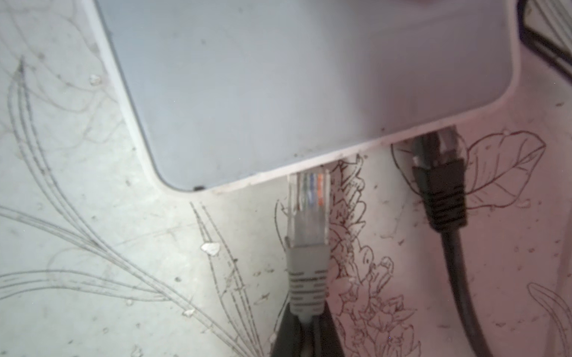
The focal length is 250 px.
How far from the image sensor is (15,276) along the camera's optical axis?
9.2 cm

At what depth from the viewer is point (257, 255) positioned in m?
0.094

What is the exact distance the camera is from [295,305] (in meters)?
0.080

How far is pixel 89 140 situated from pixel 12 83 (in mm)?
25

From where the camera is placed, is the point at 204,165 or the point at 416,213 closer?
the point at 204,165

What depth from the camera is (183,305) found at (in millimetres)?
96

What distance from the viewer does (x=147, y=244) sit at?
9.1 cm

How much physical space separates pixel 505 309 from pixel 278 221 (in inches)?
4.18

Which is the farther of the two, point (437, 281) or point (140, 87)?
point (437, 281)

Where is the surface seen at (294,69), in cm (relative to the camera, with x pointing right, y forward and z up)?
(0.3, 6.7, 2.7)

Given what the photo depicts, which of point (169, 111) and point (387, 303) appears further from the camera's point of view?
point (387, 303)

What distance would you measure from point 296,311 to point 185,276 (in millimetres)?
42

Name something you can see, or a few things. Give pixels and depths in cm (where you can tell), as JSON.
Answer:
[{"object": "switch", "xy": [302, 52], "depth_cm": 6.6}, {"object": "desk", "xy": [69, 264], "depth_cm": 9.2}, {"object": "black cable", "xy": [442, 194]}]

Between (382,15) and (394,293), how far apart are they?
0.093 meters

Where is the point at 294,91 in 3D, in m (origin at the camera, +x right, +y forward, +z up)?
(0.003, 0.068, 0.022)

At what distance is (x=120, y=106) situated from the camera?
0.076 metres

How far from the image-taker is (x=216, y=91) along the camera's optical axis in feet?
0.226

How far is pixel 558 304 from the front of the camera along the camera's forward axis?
0.105 m
